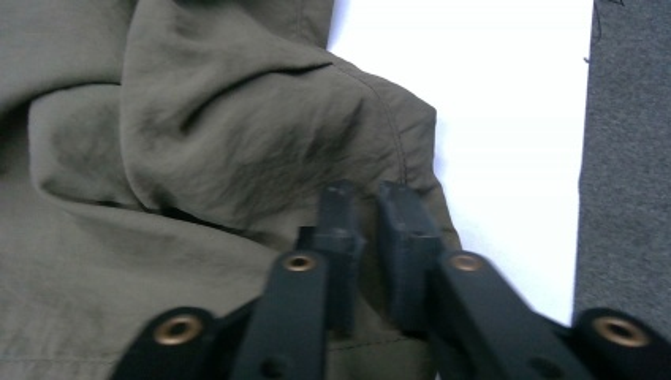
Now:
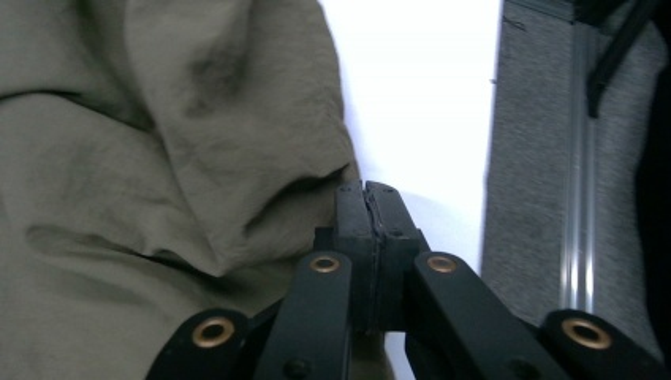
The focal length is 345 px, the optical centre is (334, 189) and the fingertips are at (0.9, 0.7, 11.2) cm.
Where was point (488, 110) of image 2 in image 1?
[582, 96]
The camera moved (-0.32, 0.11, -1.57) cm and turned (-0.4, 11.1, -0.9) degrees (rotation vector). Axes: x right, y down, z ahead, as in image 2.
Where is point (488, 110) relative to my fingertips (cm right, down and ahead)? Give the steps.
Same point in image 1: (582, 96)
Lens distortion: small
With the camera's turn undone = (582, 96) rotated by (0.4, -11.1, 0.9) degrees = (494, 107)
Parallax in x = 494 − 488 = 6 px, too small to triangulate
Estimated depth ≈ 16.2 cm
Right of the camera = (x − centre x) × depth / focal length = (488 − 334) × 16.2 / 345 = 7.2 cm
Down from the camera = (y − centre y) × depth / focal length = (110 − 189) × 16.2 / 345 = -3.7 cm
Offset = (right, down, depth) − fingertips = (7.2, -3.7, 16.2) − (0.9, 0.7, 11.2) = (6.3, -4.4, 5.0) cm
Between the fingers? no
